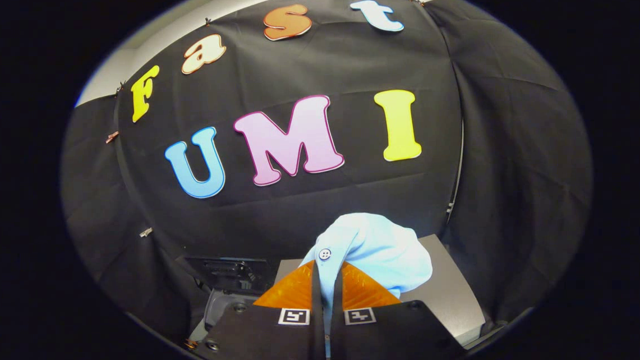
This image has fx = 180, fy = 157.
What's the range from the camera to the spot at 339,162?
In this image, the depth of the spot at 339,162 is roughly 65.5 cm.
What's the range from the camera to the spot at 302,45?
In this image, the depth of the spot at 302,45 is roughly 48.5 cm.
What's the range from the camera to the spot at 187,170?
In this image, the depth of the spot at 187,170 is roughly 65.8 cm.
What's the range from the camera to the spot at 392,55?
In this image, the depth of the spot at 392,55 is roughly 49.6 cm.
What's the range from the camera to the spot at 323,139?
In this image, the depth of the spot at 323,139 is roughly 62.3 cm.
